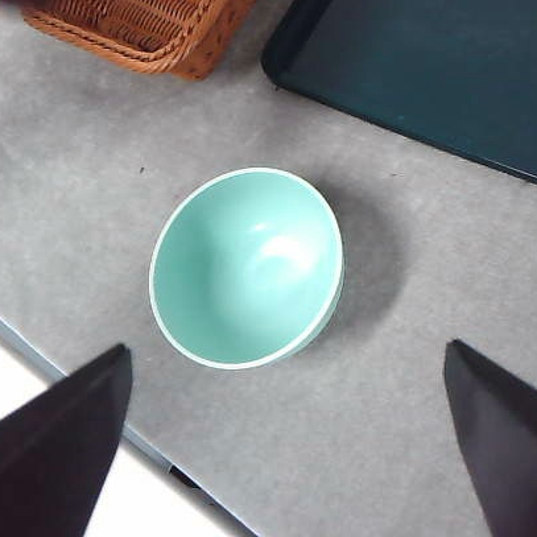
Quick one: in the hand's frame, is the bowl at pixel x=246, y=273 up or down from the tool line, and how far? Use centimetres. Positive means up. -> -10.6
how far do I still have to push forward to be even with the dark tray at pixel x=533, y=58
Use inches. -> 11.2
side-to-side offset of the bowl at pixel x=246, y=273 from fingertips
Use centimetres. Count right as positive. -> -2.8
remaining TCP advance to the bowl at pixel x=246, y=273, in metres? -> 0.253
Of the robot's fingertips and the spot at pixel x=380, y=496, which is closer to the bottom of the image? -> the spot at pixel x=380, y=496
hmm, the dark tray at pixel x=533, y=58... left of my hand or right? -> right
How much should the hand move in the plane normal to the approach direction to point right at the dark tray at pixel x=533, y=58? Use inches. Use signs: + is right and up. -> 6.1, 1.2
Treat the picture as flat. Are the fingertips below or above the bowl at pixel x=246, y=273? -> below
